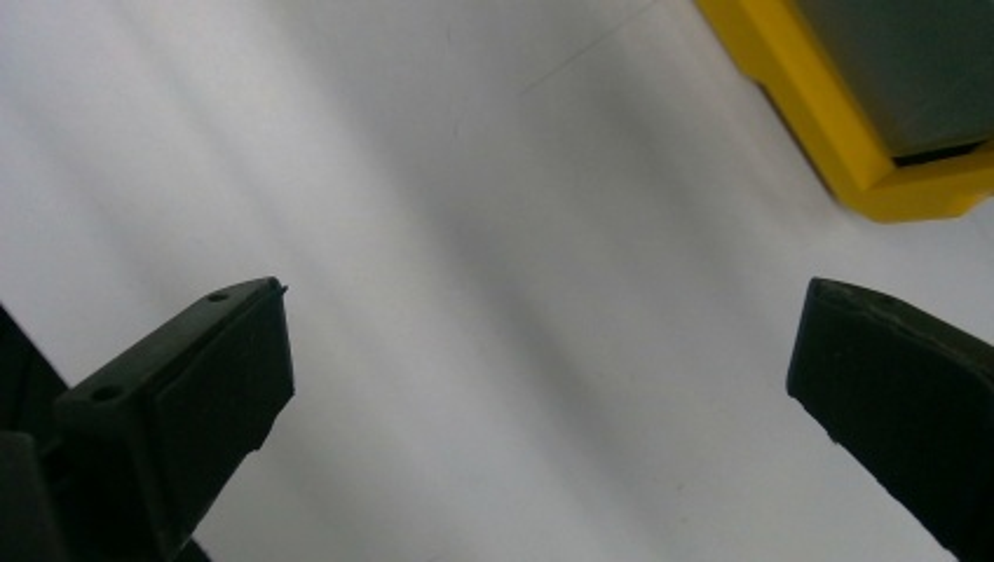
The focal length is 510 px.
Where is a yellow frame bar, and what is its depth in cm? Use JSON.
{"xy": [934, 190], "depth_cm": 16.7}
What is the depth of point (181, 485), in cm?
6.2
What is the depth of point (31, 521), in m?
0.046
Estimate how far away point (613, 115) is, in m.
0.208
